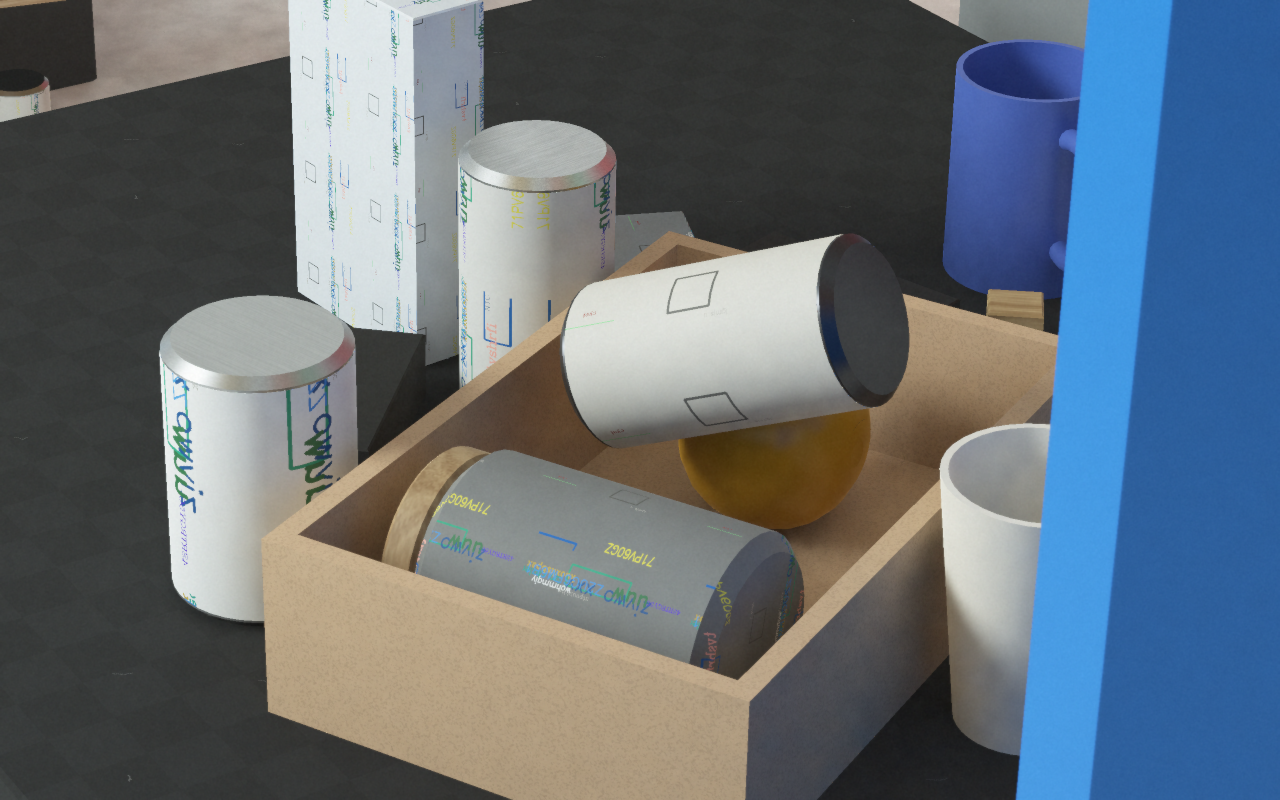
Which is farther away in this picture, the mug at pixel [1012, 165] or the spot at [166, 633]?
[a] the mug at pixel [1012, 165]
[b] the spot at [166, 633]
a
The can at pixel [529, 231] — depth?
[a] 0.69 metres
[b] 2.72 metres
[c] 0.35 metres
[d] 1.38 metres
d
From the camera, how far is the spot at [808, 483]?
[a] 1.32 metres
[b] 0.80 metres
a
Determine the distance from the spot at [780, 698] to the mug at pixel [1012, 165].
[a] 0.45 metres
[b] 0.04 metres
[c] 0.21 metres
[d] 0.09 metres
a
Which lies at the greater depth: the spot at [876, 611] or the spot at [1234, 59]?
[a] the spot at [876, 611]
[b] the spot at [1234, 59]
a
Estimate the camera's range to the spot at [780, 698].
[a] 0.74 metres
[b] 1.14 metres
b
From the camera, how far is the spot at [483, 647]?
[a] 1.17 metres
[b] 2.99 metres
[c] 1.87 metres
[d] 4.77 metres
a
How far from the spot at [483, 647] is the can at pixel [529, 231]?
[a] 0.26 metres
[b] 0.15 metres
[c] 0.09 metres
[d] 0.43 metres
a
